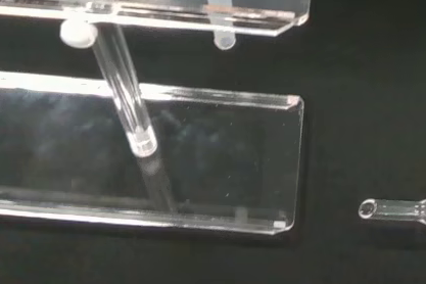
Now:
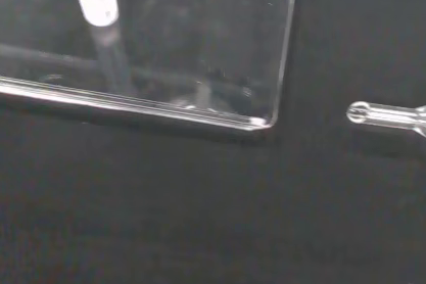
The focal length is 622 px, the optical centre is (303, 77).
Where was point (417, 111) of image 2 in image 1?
[419, 204]
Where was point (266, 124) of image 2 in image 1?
[286, 226]
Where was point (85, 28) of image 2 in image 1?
[133, 160]
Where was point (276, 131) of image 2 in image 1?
[297, 232]
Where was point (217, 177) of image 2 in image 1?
[246, 277]
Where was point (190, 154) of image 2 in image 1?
[222, 259]
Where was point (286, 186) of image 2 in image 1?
[309, 281]
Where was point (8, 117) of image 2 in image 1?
[71, 240]
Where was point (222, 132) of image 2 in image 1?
[249, 237]
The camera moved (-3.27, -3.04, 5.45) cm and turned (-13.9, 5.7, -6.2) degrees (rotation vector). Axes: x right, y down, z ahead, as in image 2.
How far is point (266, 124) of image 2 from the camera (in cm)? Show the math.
Match in image 1: (286, 226)
Lens distortion: small
With the camera's turn undone = (286, 226) rotated by (13.9, -5.7, 6.2) degrees = (217, 67)
Parallax in y = 67 − 124 = -57 px
Pixels from centre = 67 − 77 = -10 px
Depth = (focal length × move down − pixels from centre × move ahead) / parallax = (622 × (-3.04) − (-10) × 5.45) / (-57) = (-1890.88 − (-54.5)) / (-57) = -1836.38 / (-57) = 32.2 cm
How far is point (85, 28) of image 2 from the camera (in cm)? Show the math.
Match in image 1: (133, 160)
Lens distortion: small
With the camera's turn undone = (133, 160) rotated by (13.9, -5.7, 6.2) degrees = (64, -14)
Parallax in y = -14 − 28 = -42 px
Pixels from centre = -14 − 77 = -91 px
Depth = (focal length × move down − pixels from centre × move ahead) / parallax = (622 × (-3.04) − (-91) × 5.45) / (-42) = (-1890.88 − (-495.95)) / (-42) = -1394.93 / (-42) = 33.2 cm
